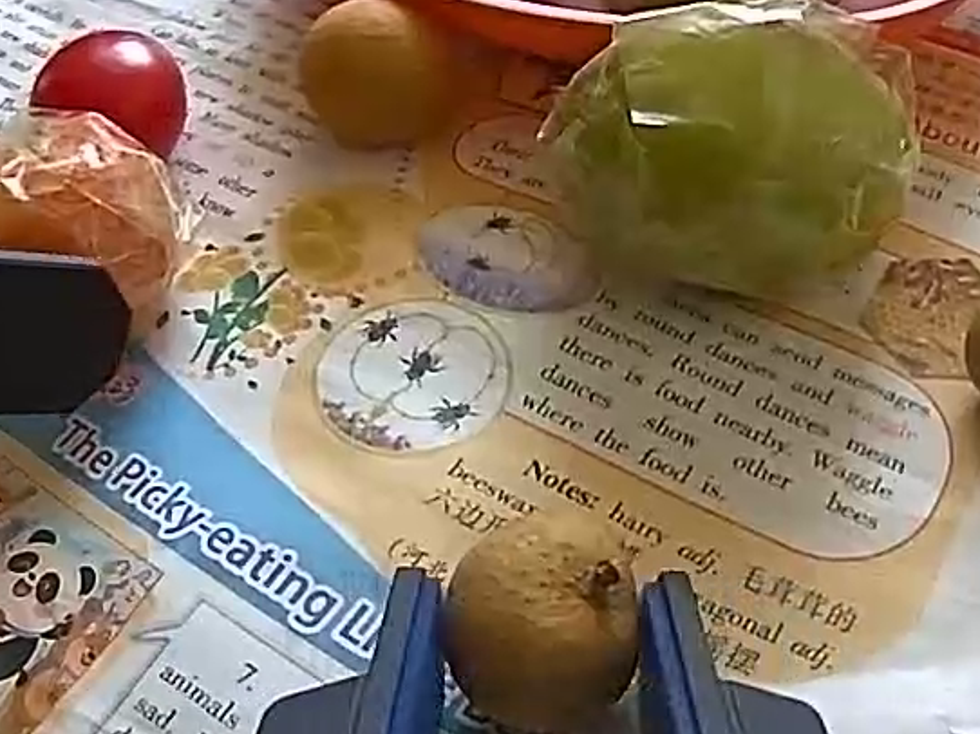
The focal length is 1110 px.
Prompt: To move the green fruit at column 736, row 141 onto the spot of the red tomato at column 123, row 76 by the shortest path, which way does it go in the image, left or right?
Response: Left.

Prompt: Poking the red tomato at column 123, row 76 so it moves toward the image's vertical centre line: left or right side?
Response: Left.

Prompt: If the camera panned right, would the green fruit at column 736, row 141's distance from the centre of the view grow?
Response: No.

